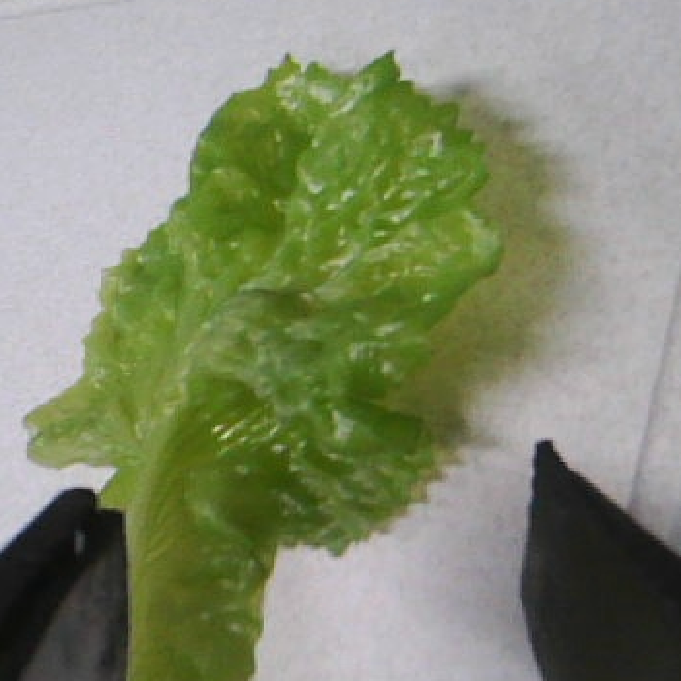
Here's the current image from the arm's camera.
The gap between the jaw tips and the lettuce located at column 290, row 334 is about 7 cm.
